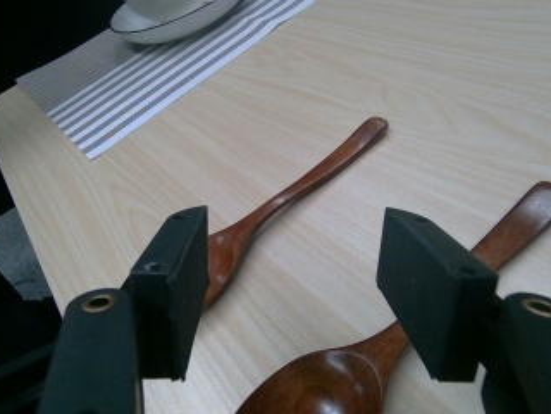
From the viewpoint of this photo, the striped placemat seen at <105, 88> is 0.413 m away.
